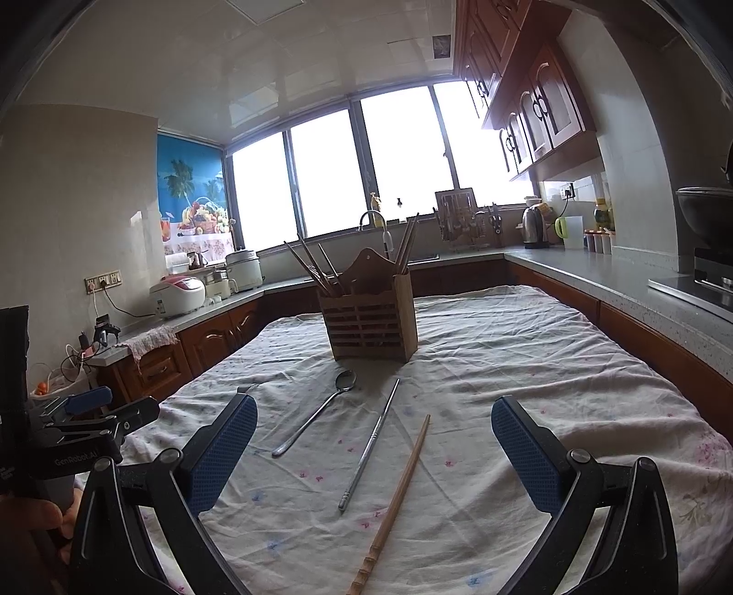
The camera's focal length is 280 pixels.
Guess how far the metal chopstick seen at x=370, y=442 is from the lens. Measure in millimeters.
around 267 millimeters
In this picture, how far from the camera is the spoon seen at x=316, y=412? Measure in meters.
around 0.342 meters
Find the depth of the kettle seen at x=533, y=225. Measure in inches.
around 51.0 inches
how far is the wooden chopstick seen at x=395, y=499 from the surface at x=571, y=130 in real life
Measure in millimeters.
around 1219 millimeters
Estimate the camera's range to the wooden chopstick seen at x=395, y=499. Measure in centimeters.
around 18.8 centimeters
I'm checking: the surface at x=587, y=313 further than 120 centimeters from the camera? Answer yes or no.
no
